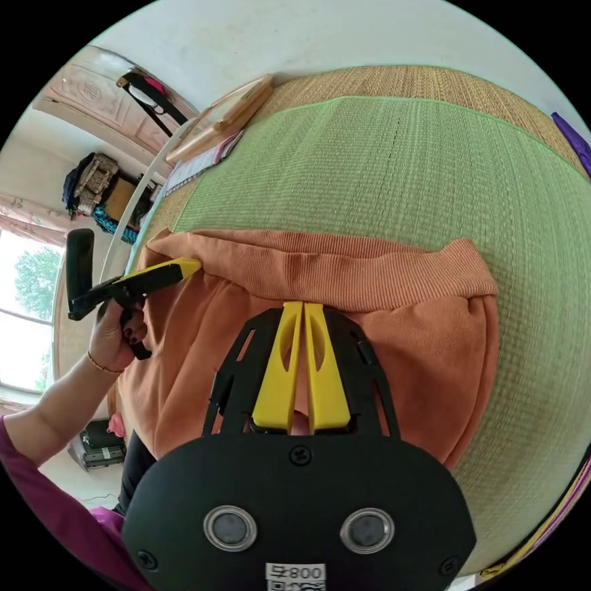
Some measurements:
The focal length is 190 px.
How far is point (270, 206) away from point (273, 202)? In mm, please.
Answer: 8 mm
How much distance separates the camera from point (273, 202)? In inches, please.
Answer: 10.2 in
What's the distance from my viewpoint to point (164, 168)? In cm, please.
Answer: 123.2 cm
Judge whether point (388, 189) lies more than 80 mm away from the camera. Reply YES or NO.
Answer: YES
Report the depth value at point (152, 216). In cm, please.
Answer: 53.3 cm
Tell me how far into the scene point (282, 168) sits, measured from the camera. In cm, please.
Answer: 27.3 cm
